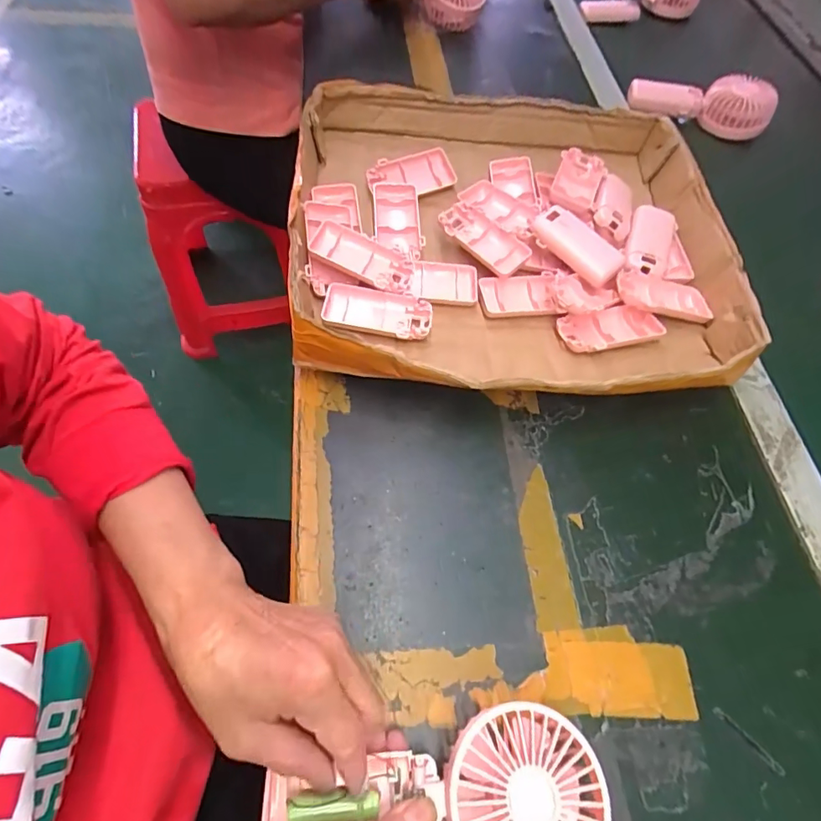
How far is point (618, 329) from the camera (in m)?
0.438
